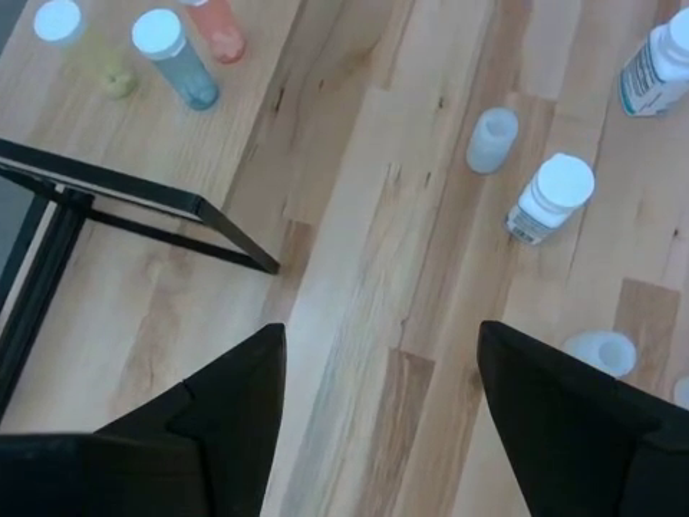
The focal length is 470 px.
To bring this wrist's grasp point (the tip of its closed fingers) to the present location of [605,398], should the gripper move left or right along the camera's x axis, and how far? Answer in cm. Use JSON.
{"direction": "right", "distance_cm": 2.9}

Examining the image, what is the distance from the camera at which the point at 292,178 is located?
44.4 centimetres

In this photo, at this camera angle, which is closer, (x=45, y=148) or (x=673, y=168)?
(x=45, y=148)

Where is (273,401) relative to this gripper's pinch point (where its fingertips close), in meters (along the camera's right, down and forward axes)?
(-0.023, 0.008, -0.019)

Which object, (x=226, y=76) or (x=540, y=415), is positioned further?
(x=226, y=76)

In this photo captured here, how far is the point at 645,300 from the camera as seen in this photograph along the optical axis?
1.277 ft

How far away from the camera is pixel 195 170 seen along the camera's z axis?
11.48 inches

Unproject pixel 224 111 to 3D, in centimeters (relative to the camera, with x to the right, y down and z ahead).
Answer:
(-7.7, -9.5, 29.9)

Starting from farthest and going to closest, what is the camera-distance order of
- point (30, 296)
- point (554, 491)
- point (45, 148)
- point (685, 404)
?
point (30, 296), point (685, 404), point (45, 148), point (554, 491)

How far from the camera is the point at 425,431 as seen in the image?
0.384 meters

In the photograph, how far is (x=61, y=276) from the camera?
44.3 cm

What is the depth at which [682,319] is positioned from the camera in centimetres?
38.3

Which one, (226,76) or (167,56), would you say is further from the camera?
(226,76)

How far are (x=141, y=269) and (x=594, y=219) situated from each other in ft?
1.363

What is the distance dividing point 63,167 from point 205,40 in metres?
0.118

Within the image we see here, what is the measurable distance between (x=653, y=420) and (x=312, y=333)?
358 millimetres

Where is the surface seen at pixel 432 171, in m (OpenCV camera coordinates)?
(0.081, -0.080, 0.432)

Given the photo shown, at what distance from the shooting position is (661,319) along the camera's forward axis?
38.5cm

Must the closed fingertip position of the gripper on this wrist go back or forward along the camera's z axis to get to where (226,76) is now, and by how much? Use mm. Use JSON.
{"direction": "forward", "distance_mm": 195}

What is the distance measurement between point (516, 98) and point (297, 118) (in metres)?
0.209

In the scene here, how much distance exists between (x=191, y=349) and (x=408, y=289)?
0.662 ft

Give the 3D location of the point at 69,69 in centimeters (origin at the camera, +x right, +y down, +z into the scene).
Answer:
(-18.9, -13.0, 31.6)

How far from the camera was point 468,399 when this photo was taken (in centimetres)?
38.6

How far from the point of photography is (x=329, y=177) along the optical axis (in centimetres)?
44.0

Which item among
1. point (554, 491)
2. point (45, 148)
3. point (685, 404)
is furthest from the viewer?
point (685, 404)

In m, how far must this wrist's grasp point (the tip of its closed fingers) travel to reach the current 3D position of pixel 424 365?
0.300
